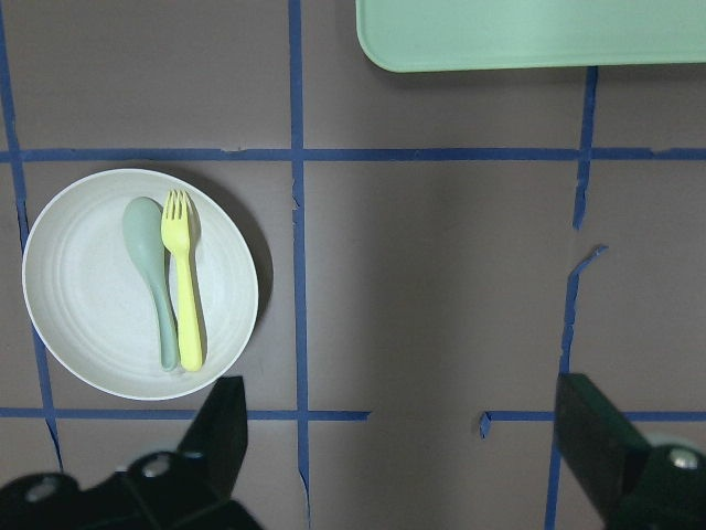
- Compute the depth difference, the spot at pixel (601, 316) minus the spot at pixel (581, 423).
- Approximately 13.1 inches
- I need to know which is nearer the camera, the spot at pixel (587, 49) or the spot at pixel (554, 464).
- The spot at pixel (587, 49)
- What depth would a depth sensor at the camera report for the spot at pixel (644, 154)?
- Approximately 16.8 inches
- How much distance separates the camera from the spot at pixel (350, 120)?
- Approximately 16.7 inches
